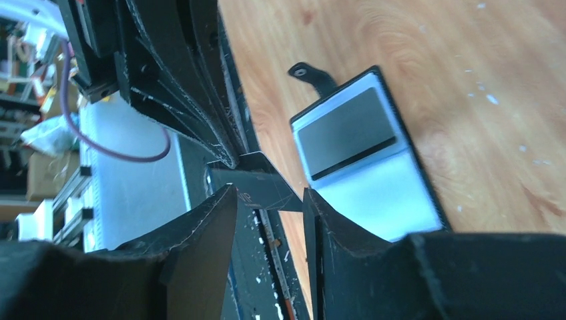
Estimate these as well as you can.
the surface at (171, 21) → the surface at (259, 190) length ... 11.3 cm
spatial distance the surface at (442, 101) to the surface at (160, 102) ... 20.0 cm
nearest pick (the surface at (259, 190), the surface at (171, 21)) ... The surface at (171, 21)
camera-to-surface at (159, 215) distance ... 47.0 cm
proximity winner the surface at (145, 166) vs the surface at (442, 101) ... The surface at (442, 101)
